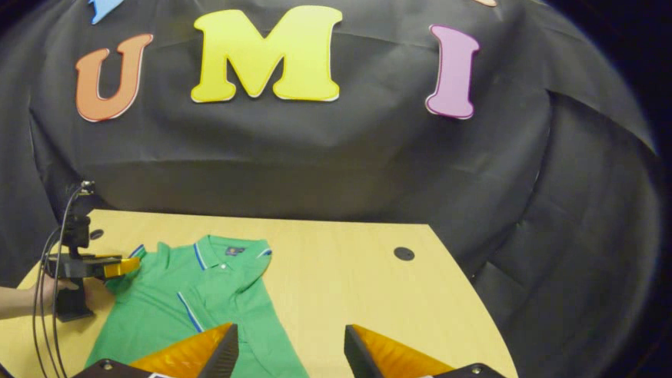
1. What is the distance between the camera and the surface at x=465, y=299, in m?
0.438 m.
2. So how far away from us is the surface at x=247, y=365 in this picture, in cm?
23.8 cm.
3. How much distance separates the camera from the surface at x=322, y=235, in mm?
610 mm.
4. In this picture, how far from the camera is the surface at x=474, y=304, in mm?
421 mm.
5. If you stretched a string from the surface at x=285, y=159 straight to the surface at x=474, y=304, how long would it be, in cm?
58.6 cm.
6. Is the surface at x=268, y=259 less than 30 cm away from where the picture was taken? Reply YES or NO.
NO.
